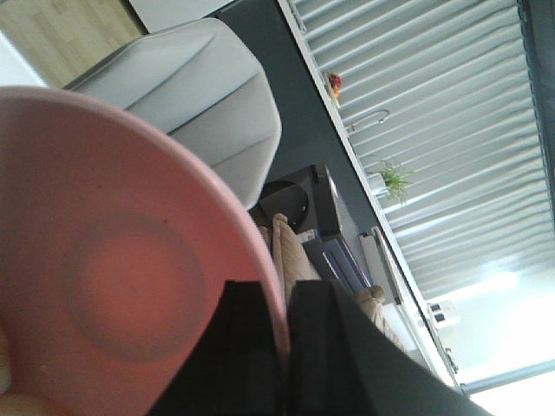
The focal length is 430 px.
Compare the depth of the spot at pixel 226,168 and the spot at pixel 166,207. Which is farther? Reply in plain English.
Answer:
Looks like the spot at pixel 226,168.
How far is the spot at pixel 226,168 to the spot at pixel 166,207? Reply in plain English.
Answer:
Straight line: 942mm.
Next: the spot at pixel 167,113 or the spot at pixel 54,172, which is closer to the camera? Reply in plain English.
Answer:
That's the spot at pixel 54,172.
